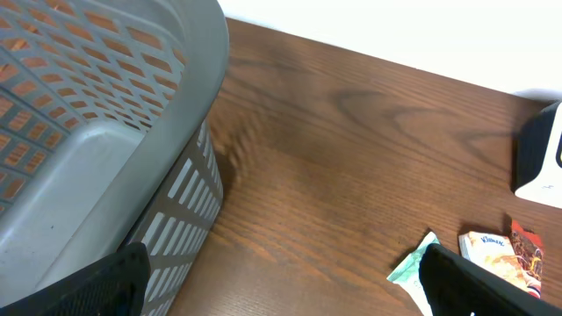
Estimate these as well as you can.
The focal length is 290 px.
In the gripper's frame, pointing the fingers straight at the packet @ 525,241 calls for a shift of 0.299 meters right and 0.173 meters down.
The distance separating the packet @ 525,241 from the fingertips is 0.398 meters.
